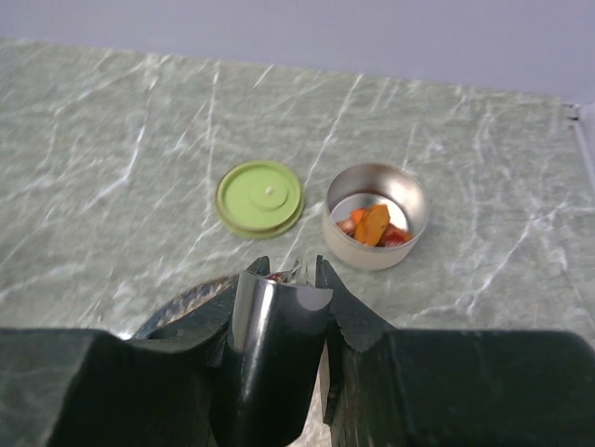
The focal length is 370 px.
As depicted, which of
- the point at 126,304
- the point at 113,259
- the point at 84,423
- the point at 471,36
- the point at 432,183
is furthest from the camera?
the point at 471,36

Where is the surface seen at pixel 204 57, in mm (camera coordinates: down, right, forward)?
(-280, -170, 620)

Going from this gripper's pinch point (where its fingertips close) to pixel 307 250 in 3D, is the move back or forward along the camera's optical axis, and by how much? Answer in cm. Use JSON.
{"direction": "forward", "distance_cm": 29.5}

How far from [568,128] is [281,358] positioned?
0.644 m

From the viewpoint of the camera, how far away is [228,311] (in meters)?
0.094

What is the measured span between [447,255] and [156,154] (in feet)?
1.354

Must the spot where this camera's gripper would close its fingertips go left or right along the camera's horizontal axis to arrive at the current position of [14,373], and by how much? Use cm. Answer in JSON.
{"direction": "left", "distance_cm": 2.0}

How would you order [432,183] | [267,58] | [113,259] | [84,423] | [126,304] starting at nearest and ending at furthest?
[84,423] < [126,304] < [113,259] < [432,183] < [267,58]

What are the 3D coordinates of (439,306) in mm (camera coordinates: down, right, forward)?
(96, 153, 413)

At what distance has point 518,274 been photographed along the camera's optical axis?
0.434 meters

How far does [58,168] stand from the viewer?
0.499 metres

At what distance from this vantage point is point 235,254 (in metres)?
0.440

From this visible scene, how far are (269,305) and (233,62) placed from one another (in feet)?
1.989

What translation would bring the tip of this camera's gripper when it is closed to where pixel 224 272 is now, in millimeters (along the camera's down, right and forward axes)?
(41, -88, 279)

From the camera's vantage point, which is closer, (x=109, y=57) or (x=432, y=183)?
(x=432, y=183)

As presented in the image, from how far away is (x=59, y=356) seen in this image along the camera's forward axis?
0.032m

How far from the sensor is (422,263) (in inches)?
17.29

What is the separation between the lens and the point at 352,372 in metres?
0.046

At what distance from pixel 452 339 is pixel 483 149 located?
0.567 metres

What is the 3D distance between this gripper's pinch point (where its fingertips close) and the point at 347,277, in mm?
288

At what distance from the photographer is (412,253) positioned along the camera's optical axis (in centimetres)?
44.5

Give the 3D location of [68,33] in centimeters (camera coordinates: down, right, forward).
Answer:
(-32.3, -40.7, 62.2)

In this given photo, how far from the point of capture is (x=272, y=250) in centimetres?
44.3

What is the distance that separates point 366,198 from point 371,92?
214 millimetres

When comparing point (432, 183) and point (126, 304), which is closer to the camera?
point (126, 304)

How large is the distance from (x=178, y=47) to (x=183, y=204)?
312 millimetres

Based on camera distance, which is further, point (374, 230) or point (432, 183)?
point (432, 183)
